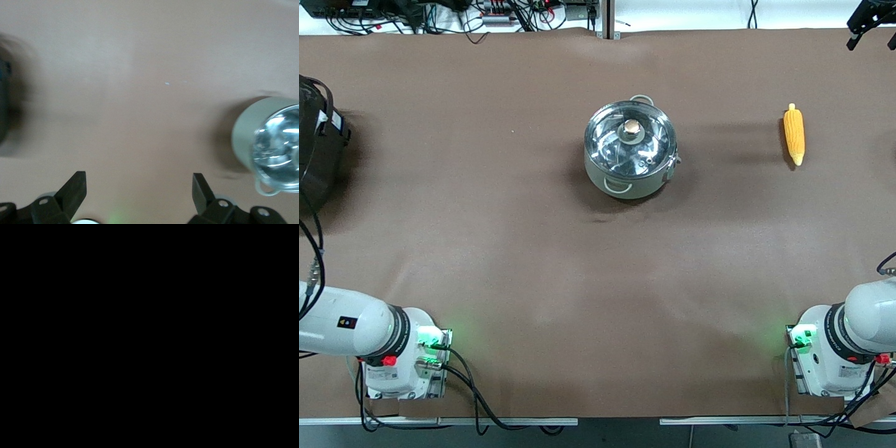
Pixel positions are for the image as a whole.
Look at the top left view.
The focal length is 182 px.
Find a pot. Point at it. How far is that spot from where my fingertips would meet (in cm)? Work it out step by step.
Where the fingertips would meet: pixel (139, 182), depth ≈ 16.4 cm
Pot: pixel (245, 135), depth ≈ 49.0 cm
Ahead = object depth - fingertip depth = 49.0 - 16.4 = 32.6 cm
Right of the fingertips ≈ 26.8 cm
Down from the fingertips ≈ -0.4 cm
Total distance = √(ahead² + right² + down²) = √(32.6² + 26.8² + (-0.4)²) = 42.2 cm
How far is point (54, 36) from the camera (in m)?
0.552
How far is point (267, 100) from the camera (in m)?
0.522
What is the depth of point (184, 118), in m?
0.588
